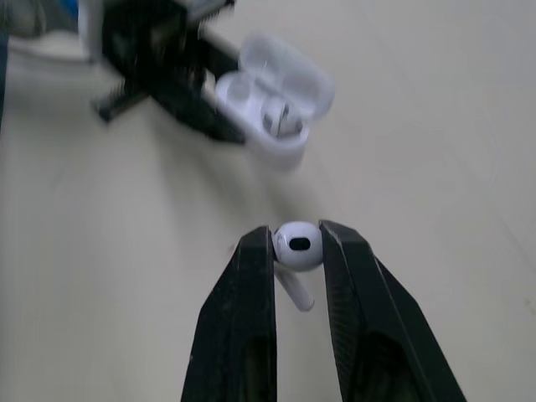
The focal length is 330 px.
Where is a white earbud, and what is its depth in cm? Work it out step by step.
Location: (296, 240)
Opposite edges: (297, 222), (297, 271)
Span in pixels = 271 − 222 = 49 px
Real span ≈ 1.4 cm
Depth = focal length × real span ÷ span in pixels = 330 × 1.4 ÷ 49 = 9.4 cm
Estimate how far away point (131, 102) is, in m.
0.19
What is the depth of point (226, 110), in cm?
16.0
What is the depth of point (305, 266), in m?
0.10
